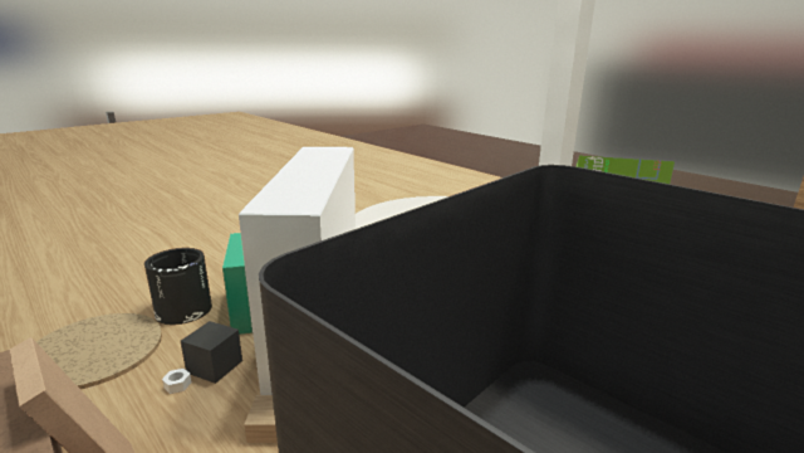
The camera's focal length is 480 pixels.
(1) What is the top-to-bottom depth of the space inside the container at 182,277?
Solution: roughly 5 cm
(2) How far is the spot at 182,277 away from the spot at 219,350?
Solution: roughly 10 cm
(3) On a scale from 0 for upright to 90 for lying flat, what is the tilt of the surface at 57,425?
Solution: roughly 0°
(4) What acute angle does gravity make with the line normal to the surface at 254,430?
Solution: roughly 89°
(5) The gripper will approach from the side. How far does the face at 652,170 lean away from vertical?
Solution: roughly 0°
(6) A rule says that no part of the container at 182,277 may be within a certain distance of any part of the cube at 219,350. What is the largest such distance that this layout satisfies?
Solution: roughly 6 cm
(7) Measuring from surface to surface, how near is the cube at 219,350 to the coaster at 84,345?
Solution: roughly 4 cm
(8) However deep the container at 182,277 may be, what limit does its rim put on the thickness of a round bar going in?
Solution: roughly 4 cm
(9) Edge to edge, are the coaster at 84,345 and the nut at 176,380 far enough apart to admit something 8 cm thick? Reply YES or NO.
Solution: NO
